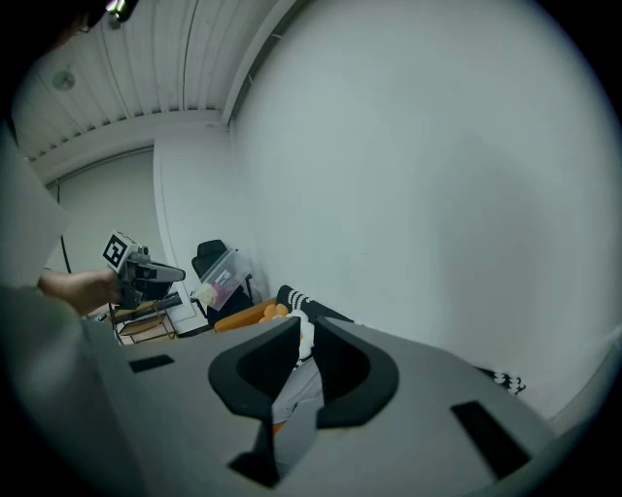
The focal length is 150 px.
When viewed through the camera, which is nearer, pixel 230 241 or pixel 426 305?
pixel 426 305

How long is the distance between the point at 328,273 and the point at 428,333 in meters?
0.537

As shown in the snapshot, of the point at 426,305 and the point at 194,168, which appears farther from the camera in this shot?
the point at 194,168

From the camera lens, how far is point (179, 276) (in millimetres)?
243

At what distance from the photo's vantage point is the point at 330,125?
534mm

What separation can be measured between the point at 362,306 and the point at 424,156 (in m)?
0.642

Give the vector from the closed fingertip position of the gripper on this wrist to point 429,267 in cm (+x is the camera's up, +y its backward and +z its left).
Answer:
(-1.4, -28.2, -38.3)

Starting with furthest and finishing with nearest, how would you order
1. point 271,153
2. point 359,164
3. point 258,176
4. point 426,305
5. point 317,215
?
point 258,176 → point 271,153 → point 317,215 → point 359,164 → point 426,305

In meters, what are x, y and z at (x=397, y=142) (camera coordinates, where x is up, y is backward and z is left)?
(0.330, -0.367, -0.274)

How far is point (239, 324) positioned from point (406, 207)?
1.331 metres

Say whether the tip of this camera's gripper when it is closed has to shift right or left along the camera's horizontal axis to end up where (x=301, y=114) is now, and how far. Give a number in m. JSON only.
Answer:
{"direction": "left", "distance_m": 0.041}

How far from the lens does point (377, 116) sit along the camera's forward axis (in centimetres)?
38.0

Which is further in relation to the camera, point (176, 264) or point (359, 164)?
point (176, 264)

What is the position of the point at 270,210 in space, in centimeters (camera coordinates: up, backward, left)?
(30.3, -118.7, 33.4)

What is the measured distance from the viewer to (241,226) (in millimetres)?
1762

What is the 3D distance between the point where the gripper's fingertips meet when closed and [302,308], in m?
0.959

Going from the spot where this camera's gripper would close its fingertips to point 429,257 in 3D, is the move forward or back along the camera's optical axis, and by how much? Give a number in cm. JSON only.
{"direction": "forward", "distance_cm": 27.8}

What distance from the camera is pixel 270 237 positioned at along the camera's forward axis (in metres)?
1.317

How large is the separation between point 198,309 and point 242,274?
87.0cm

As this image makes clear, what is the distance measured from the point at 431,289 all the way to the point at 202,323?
90.39 inches

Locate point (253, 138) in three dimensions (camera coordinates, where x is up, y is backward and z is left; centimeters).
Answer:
(103.6, -116.6, 54.9)

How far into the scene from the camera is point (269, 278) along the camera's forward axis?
164.0cm

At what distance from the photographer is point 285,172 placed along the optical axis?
88.9 cm

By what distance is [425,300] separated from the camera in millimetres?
413

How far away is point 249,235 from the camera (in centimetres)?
182.2

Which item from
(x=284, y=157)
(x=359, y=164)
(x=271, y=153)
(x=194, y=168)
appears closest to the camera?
(x=359, y=164)

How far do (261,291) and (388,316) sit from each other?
1668mm
